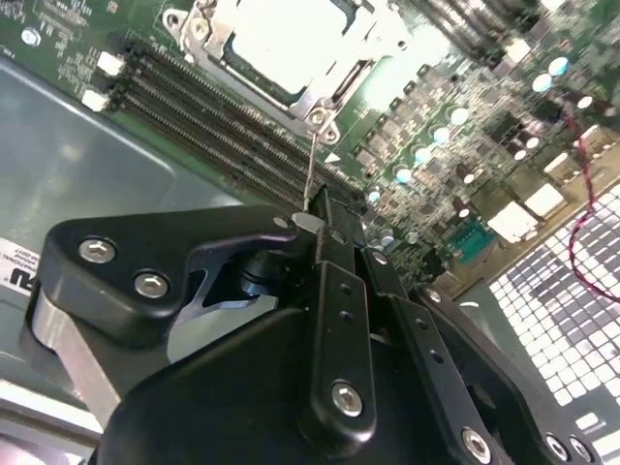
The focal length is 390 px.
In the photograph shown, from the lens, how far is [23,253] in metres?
0.12

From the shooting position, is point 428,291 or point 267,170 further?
point 267,170

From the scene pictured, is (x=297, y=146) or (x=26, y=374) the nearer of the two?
(x=26, y=374)

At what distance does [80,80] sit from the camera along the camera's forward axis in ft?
0.65

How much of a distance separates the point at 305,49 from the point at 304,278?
0.12 meters

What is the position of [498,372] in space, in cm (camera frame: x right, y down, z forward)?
(4.9, 3.7, 9.7)

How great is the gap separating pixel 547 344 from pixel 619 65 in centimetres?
14.5

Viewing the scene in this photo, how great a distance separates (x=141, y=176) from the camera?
8.34 inches

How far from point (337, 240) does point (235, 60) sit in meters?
0.11

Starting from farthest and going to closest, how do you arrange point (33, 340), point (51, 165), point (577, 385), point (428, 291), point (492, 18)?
1. point (51, 165)
2. point (492, 18)
3. point (577, 385)
4. point (428, 291)
5. point (33, 340)

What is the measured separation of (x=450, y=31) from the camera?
18.2cm

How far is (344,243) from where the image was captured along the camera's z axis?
0.12 m

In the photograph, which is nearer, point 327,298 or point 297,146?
point 327,298

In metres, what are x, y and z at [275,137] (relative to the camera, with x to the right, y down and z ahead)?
(-0.018, -0.051, 0.210)

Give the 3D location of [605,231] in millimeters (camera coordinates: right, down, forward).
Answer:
(139, 1, 177)

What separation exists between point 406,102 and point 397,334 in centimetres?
14.5

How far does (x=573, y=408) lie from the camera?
153mm

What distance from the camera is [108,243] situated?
76 millimetres

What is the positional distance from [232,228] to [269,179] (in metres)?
0.12

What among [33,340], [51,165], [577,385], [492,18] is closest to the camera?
[33,340]

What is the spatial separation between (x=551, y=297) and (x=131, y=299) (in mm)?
189

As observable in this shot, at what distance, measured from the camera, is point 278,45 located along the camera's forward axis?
18.0cm

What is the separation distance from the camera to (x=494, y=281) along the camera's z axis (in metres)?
0.22
